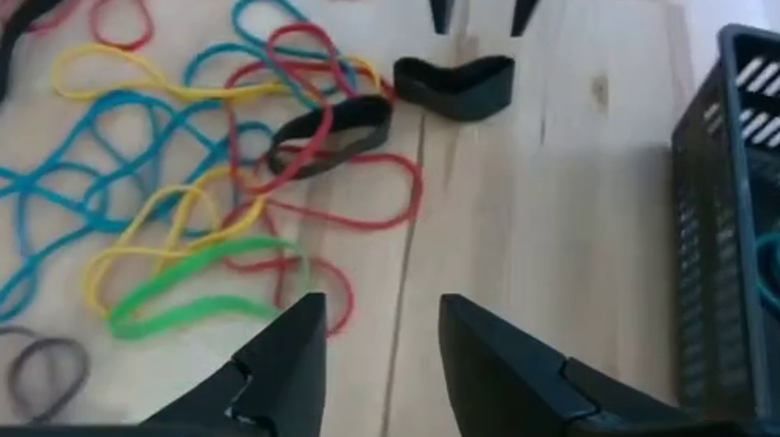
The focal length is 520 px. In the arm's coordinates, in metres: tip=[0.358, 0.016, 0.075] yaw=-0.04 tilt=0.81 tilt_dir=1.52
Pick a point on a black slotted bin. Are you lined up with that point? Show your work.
Black slotted bin: at (765, 131)
Where the gripper would land if lowered vertically: (371, 388)
Error right in the picture ~ 0.174 m
Error up in the picture ~ 0.108 m
Picture right, in the arm's axes = (cos(yaw), sin(yaw)) = (cos(-0.04), sin(-0.04)) = (0.999, -0.040)
Picture up, in the arm's axes = (-sin(yaw), cos(yaw)) = (0.040, 0.999)
Move = error right * picture right + error up * picture up = 0.174 * (0.999, -0.040) + 0.108 * (0.040, 0.999) = (0.178, 0.101) m
New position = tip + move = (0.358, 0.016) + (0.178, 0.101) = (0.536, 0.117) m
Distance to move = sqrt(0.178**2 + 0.101**2) = 0.205 m
Lined up (within 0.02 m)? 0.205 >= 0.02, so no
